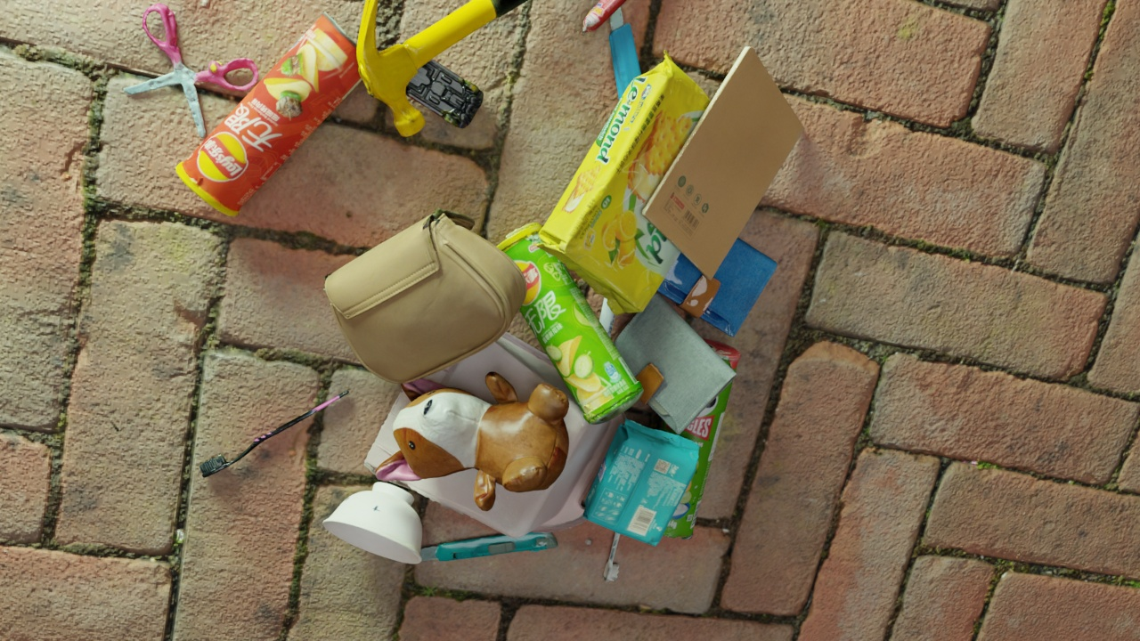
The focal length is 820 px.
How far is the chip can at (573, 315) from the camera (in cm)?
87.5
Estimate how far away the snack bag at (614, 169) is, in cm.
86.2
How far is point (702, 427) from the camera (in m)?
0.94
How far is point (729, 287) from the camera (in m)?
0.92
